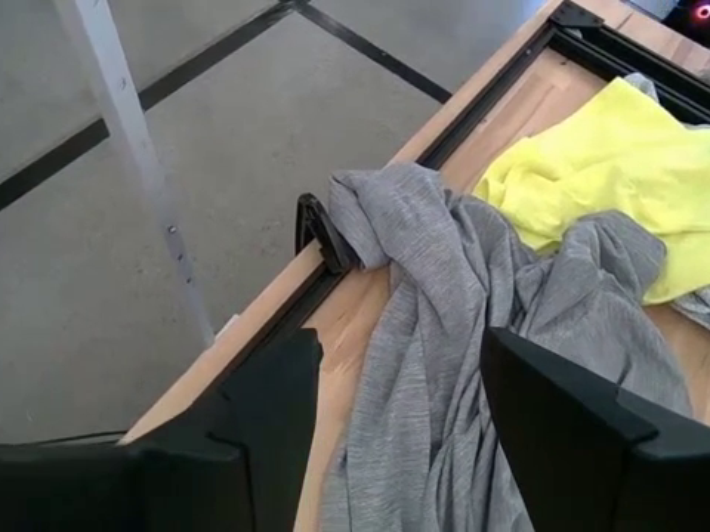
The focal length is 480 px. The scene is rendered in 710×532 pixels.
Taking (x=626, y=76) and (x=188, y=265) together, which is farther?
(x=188, y=265)

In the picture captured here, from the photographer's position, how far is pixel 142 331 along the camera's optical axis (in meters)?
1.172

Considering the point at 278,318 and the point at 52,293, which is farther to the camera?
the point at 52,293

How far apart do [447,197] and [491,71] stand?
23.0 centimetres

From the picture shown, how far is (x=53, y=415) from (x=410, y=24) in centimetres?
181.7

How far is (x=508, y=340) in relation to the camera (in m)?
0.097

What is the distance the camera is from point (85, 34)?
14.20 inches

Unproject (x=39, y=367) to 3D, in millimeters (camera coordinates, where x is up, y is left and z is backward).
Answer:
(-232, 722, -1094)

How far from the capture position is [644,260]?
43.1cm

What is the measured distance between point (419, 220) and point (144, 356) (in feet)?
3.142

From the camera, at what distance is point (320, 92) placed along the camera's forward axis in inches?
65.92

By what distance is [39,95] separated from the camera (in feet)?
4.808

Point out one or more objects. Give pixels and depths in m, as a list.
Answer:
- grey T-shirt [477,297]: 0.379 m

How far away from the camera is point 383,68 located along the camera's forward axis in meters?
1.786

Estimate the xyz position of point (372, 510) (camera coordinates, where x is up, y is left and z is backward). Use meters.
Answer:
(-0.164, -0.012, -0.318)

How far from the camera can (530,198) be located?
0.473 m

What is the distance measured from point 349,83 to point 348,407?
5.109ft

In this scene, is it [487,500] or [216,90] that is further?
[216,90]
